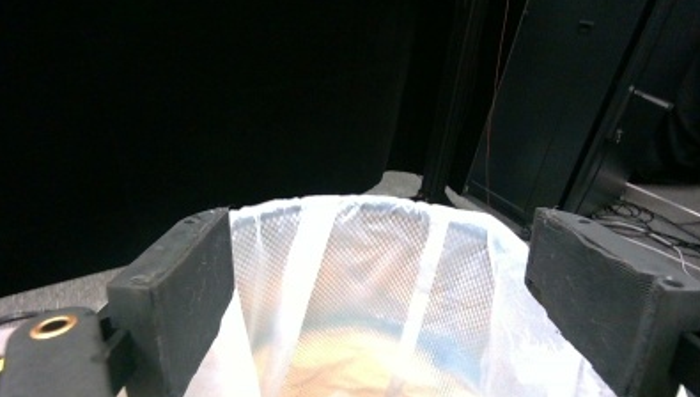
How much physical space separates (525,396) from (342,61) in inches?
45.49

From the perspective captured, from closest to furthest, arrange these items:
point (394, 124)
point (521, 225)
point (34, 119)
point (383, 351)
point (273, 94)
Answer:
point (383, 351)
point (34, 119)
point (273, 94)
point (394, 124)
point (521, 225)

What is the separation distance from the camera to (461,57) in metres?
1.378

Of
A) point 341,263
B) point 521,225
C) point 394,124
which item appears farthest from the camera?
point 521,225

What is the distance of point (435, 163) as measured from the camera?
1.634 meters

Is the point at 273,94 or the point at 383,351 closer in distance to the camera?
the point at 383,351

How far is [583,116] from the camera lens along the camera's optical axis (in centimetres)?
137.3

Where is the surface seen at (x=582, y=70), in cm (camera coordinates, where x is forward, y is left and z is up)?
(131.7, -79.1, 43.8)

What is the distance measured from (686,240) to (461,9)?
4.956ft

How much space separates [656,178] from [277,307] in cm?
227.9

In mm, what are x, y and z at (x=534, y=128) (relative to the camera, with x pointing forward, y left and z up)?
(1508, -718, 273)

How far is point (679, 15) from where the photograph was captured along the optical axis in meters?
1.190

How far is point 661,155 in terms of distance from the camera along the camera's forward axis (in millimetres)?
1803

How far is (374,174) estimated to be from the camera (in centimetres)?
156.9

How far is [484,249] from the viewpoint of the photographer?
0.748 ft

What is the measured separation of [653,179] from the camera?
6.317ft

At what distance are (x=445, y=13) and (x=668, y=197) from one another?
1492mm

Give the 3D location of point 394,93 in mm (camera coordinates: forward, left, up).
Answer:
(1414, -162, 386)

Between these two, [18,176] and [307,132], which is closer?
[18,176]

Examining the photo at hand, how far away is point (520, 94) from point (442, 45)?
0.359 metres

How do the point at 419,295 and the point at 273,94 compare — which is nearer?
the point at 419,295

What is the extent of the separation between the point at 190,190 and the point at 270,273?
0.975 meters

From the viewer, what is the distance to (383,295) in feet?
0.898
